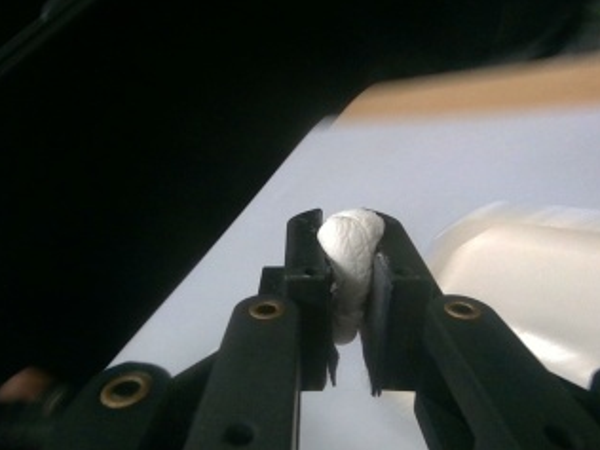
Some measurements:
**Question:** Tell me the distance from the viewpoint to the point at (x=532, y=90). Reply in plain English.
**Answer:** From the viewpoint of this photo, the point at (x=532, y=90) is 41.2 centimeters away.

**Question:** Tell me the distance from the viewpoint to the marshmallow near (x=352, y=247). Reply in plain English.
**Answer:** From the viewpoint of this photo, the marshmallow near (x=352, y=247) is 9.0 centimeters away.

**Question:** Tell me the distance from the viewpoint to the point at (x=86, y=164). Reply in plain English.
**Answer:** From the viewpoint of this photo, the point at (x=86, y=164) is 53.4 centimeters away.

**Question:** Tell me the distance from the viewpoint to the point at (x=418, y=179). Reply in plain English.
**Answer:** From the viewpoint of this photo, the point at (x=418, y=179) is 39.2 centimeters away.

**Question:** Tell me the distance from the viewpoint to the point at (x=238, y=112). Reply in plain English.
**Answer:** From the viewpoint of this photo, the point at (x=238, y=112) is 65.3 centimeters away.

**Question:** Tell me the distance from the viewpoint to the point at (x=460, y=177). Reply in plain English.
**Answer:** From the viewpoint of this photo, the point at (x=460, y=177) is 36.1 centimeters away.

